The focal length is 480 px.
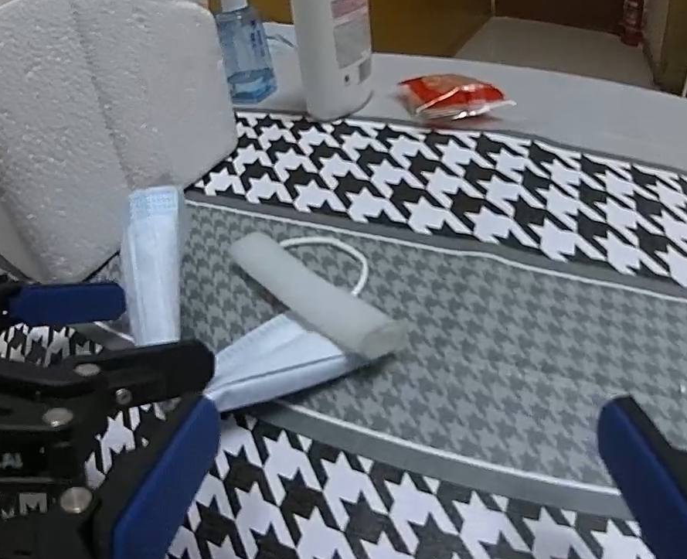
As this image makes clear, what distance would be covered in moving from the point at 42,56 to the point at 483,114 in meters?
0.303

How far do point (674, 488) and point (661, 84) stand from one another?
2.898 m

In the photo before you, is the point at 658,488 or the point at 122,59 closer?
the point at 658,488

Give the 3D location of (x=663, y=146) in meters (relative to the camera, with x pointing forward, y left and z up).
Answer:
(0.284, -0.235, 0.099)

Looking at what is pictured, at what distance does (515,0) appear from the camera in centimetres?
306.3

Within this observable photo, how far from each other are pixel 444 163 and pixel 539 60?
8.803ft

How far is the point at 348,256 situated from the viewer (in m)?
0.240

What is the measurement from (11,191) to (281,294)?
0.151 meters

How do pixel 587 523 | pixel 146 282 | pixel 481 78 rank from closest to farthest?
pixel 587 523
pixel 146 282
pixel 481 78

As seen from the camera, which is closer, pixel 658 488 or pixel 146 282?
pixel 658 488

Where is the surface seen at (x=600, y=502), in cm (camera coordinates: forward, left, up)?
(13.2, -8.5, -7.8)

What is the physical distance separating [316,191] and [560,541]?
229 mm

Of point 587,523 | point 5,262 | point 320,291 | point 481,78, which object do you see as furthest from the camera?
point 481,78

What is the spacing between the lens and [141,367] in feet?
0.449

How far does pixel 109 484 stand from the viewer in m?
0.077

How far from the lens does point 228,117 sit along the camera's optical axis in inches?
12.60

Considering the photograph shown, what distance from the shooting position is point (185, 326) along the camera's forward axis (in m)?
0.220

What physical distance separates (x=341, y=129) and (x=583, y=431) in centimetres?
27.1

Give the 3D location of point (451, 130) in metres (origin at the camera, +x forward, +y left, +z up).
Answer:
(0.322, -0.076, 0.107)

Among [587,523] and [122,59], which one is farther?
[122,59]

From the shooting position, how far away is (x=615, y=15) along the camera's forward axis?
2.748 metres

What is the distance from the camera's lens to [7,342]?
228mm

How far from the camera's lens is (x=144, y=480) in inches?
3.16
